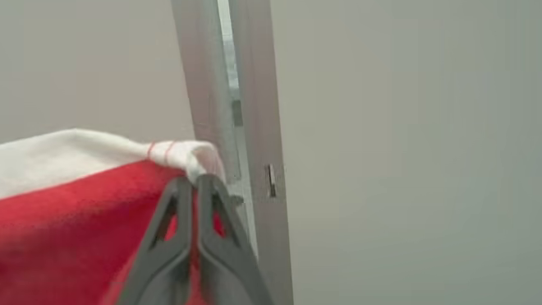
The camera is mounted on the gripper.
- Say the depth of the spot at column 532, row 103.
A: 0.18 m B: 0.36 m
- B
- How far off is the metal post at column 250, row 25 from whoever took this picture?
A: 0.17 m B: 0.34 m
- B
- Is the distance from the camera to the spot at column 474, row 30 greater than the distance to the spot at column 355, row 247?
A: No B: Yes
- A
